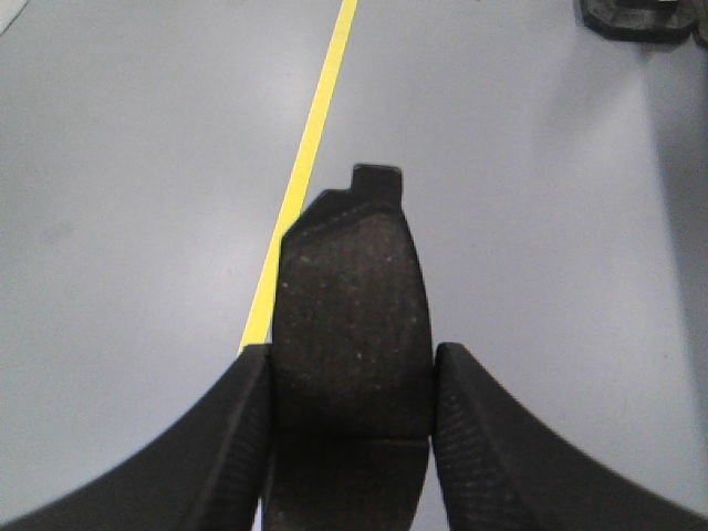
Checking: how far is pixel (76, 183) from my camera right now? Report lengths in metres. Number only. 1.468
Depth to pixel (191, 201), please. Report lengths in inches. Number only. 56.4
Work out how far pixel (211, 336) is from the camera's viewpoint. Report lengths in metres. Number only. 1.222
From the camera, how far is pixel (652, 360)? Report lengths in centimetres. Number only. 120.1
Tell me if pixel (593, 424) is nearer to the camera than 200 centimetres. Yes
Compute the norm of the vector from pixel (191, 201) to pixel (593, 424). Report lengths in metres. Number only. 1.072
